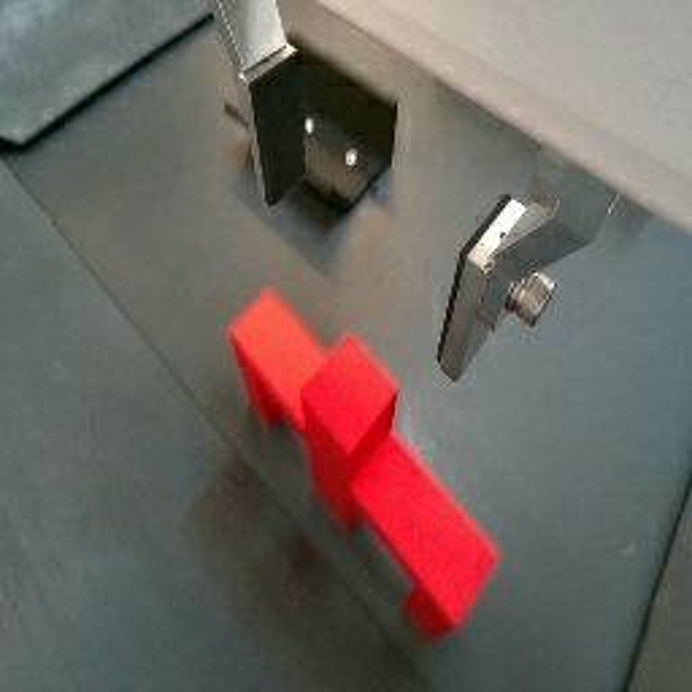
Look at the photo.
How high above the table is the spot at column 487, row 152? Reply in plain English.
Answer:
The spot at column 487, row 152 is 0.000 m above the table.
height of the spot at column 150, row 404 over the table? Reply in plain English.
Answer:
Relative to the table, the height of the spot at column 150, row 404 is 0.030 m.
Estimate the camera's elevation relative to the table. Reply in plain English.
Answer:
The lens's height over the table is 0.261 m.
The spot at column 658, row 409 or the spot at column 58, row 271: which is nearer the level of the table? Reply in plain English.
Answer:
The one that's lower is the spot at column 658, row 409.
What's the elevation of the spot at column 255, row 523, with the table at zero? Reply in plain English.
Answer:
Measured up from the table, the spot at column 255, row 523 is at 0.025 m.
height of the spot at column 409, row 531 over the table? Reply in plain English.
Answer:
Relative to the table, the height of the spot at column 409, row 531 is 0.067 m.
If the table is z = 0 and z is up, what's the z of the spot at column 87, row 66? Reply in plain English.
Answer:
Measured up from the table, the spot at column 87, row 66 is at 0.020 m.
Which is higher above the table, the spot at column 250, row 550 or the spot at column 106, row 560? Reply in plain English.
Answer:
The one that's higher is the spot at column 106, row 560.
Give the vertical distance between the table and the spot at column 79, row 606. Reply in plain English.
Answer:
Relative to the table, the height of the spot at column 79, row 606 is 0.088 m.
